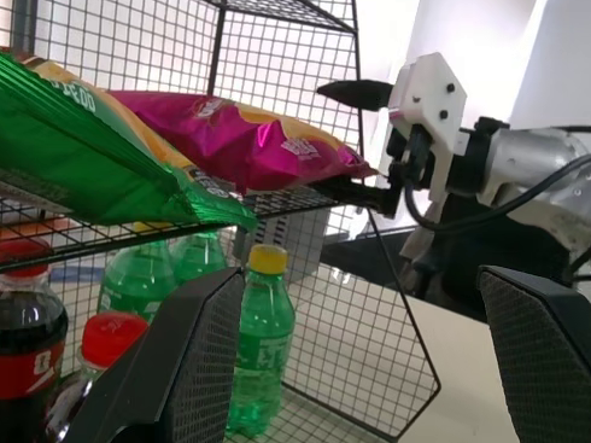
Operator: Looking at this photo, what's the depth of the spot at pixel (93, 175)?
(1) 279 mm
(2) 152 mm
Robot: 2
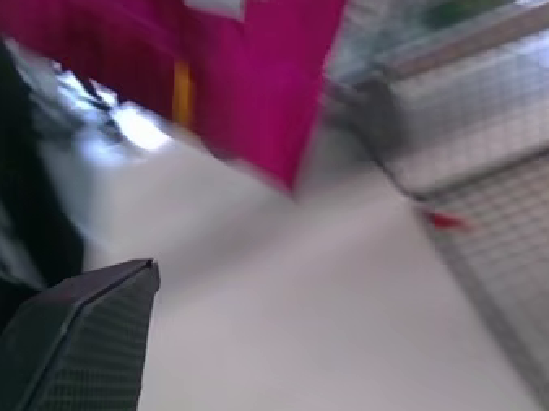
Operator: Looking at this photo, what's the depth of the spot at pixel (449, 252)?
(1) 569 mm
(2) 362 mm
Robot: 2
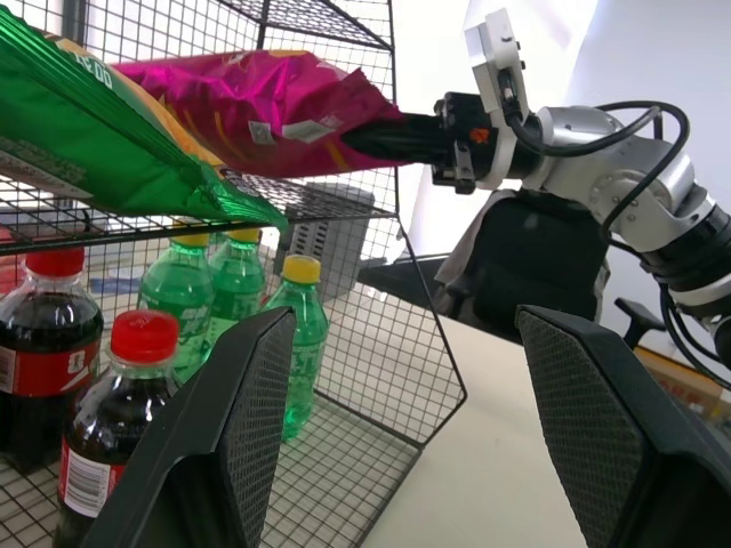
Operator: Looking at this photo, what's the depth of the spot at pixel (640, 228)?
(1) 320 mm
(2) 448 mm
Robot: 1
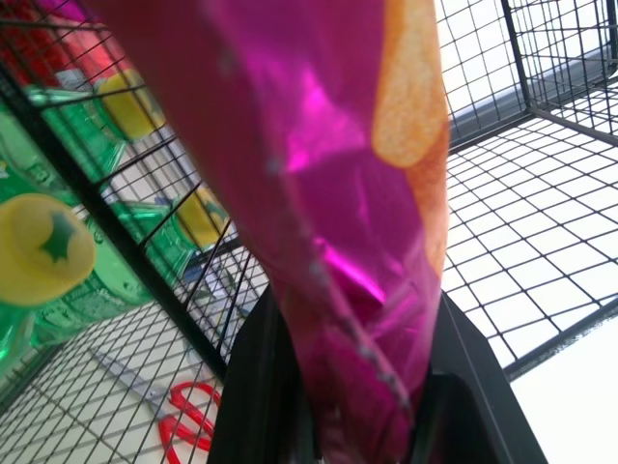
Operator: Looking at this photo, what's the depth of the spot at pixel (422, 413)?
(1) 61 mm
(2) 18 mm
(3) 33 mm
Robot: 1
